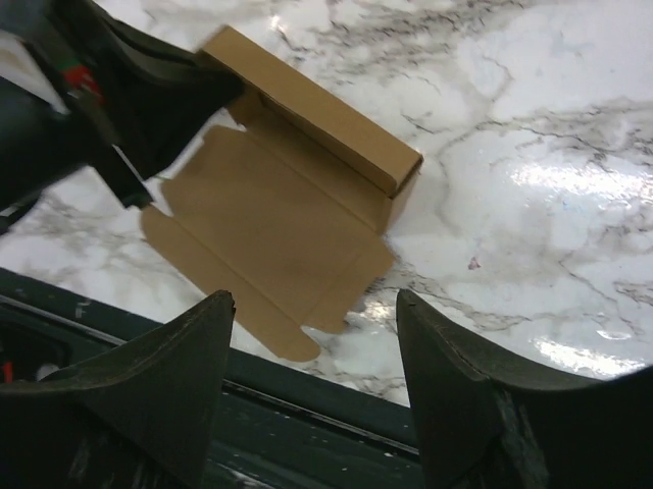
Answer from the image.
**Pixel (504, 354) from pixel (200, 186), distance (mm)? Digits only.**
266

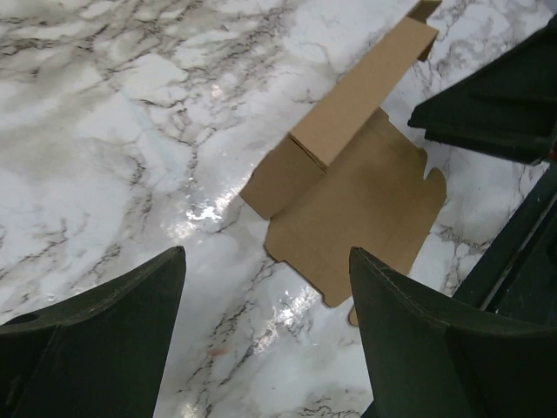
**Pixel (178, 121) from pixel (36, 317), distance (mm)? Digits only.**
171

